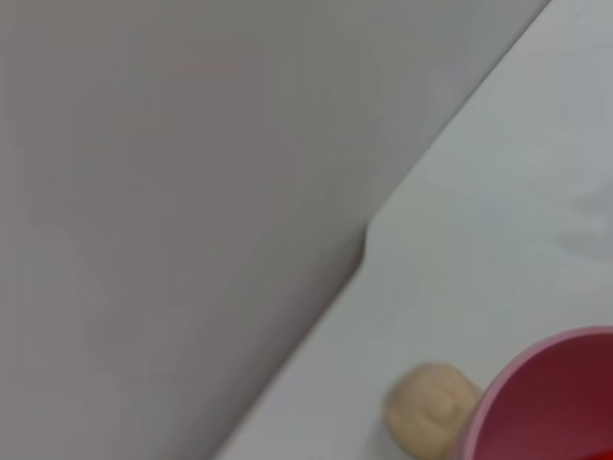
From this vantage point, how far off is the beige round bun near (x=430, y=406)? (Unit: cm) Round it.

That's 35 cm.

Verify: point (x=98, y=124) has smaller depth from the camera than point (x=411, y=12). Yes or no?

yes

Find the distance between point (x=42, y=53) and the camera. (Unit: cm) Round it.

That's 29 cm.

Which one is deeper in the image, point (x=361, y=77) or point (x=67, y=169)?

Farther: point (x=361, y=77)

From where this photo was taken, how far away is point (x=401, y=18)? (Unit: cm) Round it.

It's 47 cm away.

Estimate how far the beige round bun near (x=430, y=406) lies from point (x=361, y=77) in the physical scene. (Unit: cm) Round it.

It comes to 24 cm.

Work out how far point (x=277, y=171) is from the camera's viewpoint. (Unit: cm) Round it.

Approximately 43 cm.

